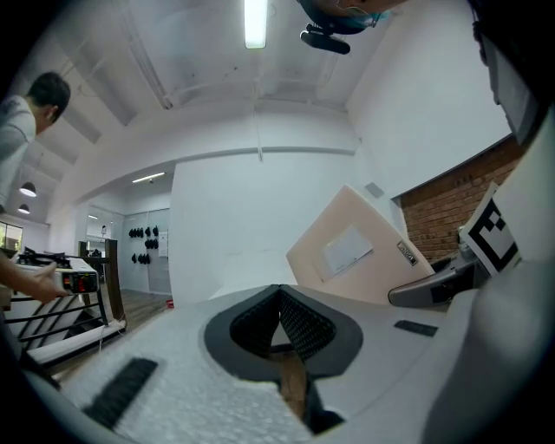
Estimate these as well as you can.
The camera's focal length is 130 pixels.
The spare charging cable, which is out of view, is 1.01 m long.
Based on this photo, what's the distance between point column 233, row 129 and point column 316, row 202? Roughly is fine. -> Best guess: 1.3 m.
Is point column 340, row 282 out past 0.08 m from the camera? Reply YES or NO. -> YES
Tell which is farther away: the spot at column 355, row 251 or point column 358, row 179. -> Point column 358, row 179.
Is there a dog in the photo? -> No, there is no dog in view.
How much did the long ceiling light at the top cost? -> The photo can't tell me what the light cost.
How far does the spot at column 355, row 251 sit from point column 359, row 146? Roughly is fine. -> Roughly 2.0 m.
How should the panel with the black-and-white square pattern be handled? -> Hold it by the edges.
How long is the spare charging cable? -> The spare charging cable is 1.01 m long.
